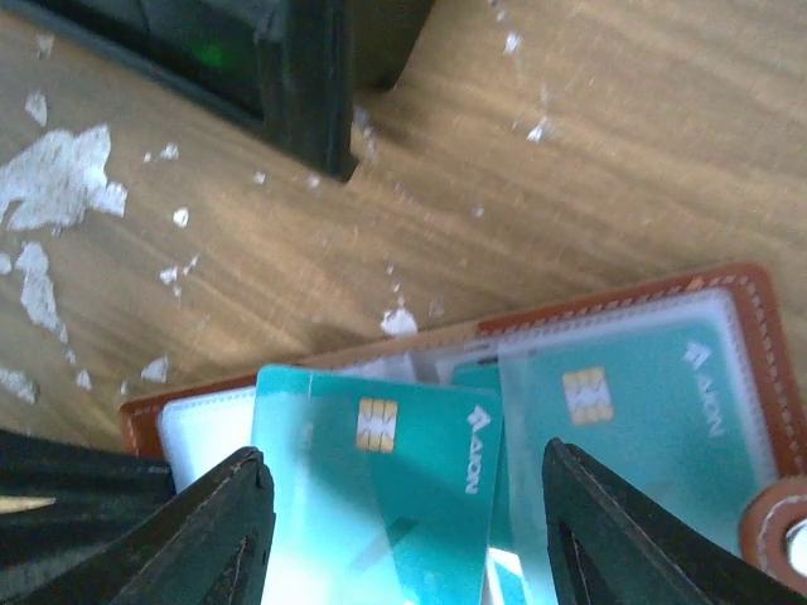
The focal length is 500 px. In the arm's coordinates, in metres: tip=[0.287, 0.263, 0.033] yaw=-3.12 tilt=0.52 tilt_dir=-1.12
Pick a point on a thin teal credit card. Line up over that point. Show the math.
Thin teal credit card: pixel (382, 466)
Where the gripper would land: (418, 459)
Gap right in the picture ≈ -0.007 m
Gap up in the picture ≈ -0.002 m
Picture right, in the arm's axes = (cos(yaw), sin(yaw)) = (cos(-3.12), sin(-3.12)) = (-1.000, -0.022)
Picture up, in the arm's axes = (-sin(yaw), cos(yaw)) = (0.022, -1.000)
Move = gap right × picture right + gap up × picture up = -0.007 × (-1.000, -0.022) + (-0.002) × (0.022, -1.000) = (0.007, 0.002) m
New position = tip + move = (0.287, 0.263) + (0.007, 0.002) = (0.294, 0.265) m
Distance to move = √(0.007² + 0.002²) = 0.007 m
Lined up before moving (within 0.02 m)? 0.007 < 0.02, so yes
